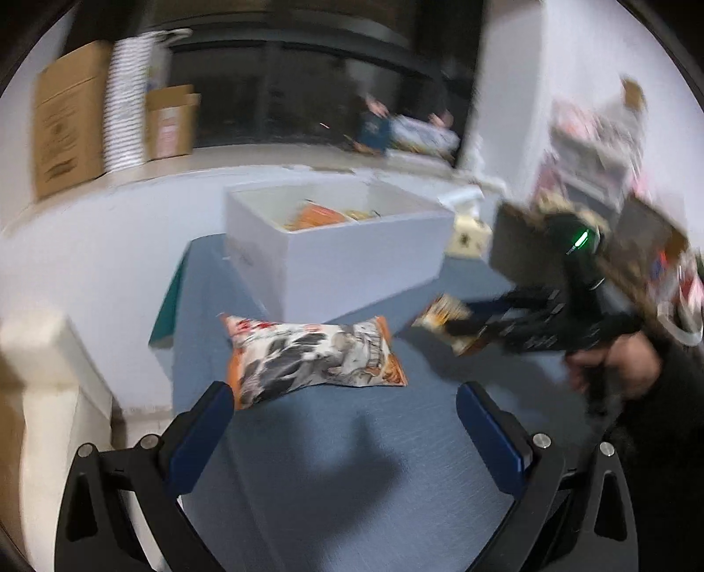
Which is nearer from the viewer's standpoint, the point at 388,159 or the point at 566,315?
the point at 566,315

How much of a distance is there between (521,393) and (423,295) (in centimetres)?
19.9

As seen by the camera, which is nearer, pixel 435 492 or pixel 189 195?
pixel 435 492

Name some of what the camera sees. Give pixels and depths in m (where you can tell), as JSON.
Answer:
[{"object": "white box", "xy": [343, 247], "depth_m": 0.260}, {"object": "cluttered shelf", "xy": [607, 185]}, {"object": "cream sofa", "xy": [44, 396]}]

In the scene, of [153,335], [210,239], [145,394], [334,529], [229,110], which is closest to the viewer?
[334,529]

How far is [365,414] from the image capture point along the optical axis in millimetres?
221

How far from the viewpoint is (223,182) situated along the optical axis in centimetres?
41.1

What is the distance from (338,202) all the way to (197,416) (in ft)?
1.49

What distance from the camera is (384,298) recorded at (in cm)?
36.3

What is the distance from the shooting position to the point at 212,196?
417mm

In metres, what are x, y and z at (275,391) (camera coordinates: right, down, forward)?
(-0.058, 0.071, 0.207)

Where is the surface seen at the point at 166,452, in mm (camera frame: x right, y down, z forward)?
(-55, 45, 59)

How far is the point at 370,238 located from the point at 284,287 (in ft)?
0.34

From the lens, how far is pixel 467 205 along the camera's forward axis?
1.616ft

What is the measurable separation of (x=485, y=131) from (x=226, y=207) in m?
0.93

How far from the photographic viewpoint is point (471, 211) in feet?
1.67

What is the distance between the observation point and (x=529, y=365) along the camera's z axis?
0.29m

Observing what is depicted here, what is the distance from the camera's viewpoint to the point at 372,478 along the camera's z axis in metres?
0.17
